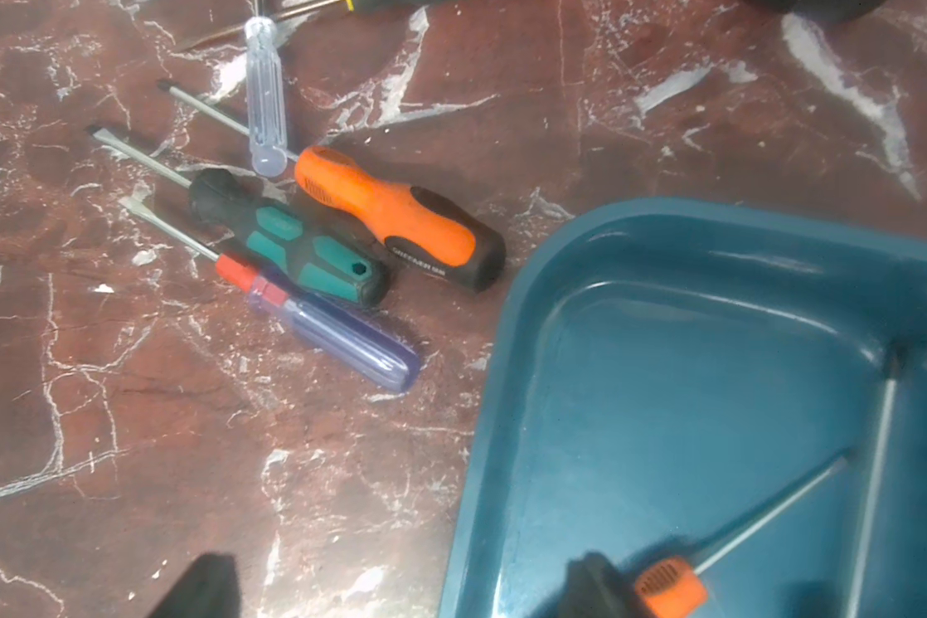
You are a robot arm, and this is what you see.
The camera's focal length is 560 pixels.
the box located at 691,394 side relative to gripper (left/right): right
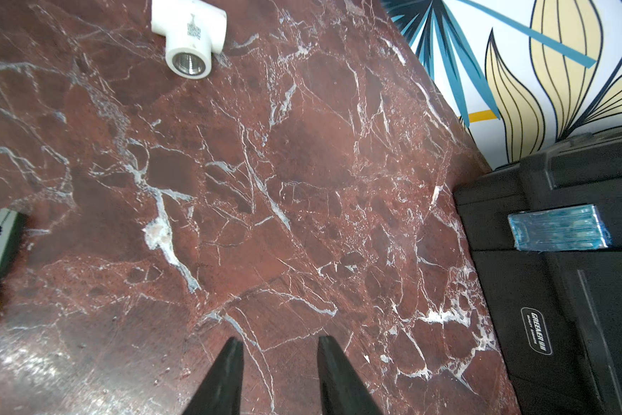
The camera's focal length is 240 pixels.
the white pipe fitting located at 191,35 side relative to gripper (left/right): left
